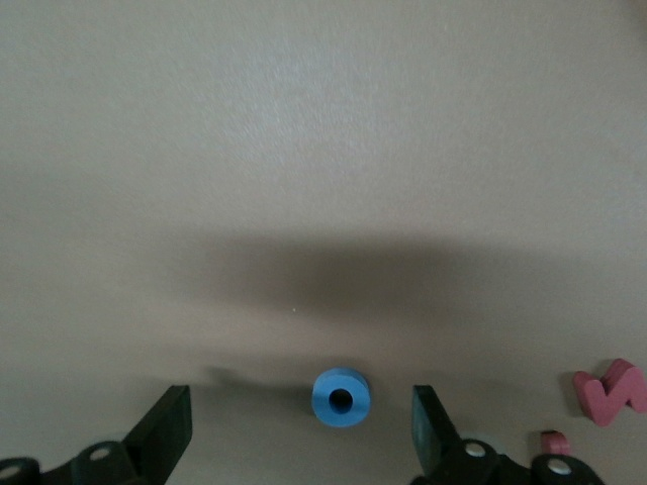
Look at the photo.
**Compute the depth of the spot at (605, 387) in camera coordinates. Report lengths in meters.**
About 0.165 m.

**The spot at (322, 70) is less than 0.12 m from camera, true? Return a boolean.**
False

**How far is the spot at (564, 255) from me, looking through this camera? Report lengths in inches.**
About 6.3 in.

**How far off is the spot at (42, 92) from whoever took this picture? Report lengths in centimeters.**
About 15.8 cm.

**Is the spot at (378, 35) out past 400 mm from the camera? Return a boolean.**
False

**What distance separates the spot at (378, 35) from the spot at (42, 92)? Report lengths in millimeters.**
About 137 mm.

